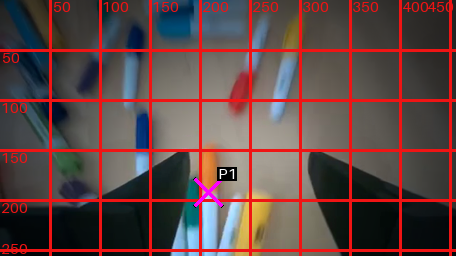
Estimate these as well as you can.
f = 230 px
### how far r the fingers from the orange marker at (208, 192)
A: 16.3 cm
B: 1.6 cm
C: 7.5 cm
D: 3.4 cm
C

